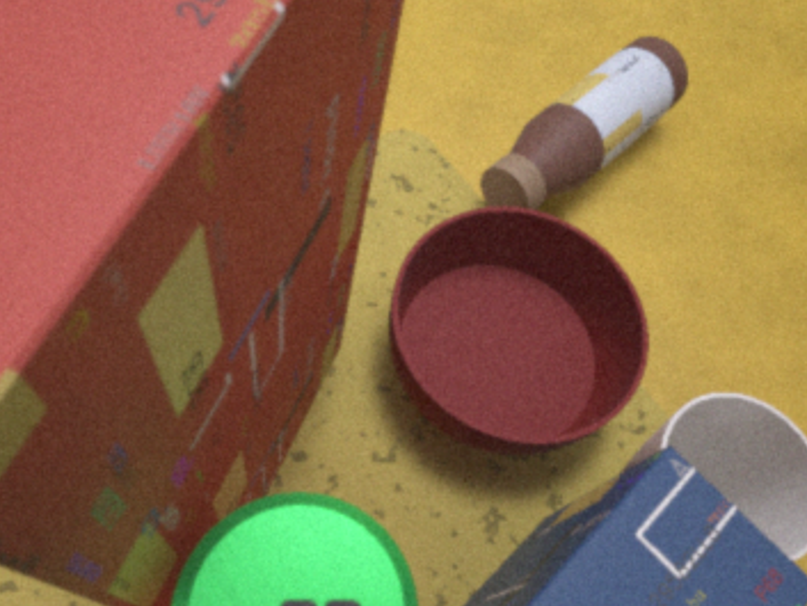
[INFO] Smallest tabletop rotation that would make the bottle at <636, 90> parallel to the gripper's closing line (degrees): 45 deg
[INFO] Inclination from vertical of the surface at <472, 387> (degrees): 90 deg
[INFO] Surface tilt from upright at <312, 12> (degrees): 0 deg
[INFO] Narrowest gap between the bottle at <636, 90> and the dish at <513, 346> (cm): 1.1 centimetres
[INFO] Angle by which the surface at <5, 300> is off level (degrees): 0 deg
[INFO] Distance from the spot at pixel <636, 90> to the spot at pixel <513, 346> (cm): 14.8 centimetres
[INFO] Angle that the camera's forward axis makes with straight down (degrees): 30 deg
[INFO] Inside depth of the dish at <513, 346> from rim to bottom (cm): 3.7 centimetres
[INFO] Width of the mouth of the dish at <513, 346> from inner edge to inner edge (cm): 10.6 centimetres
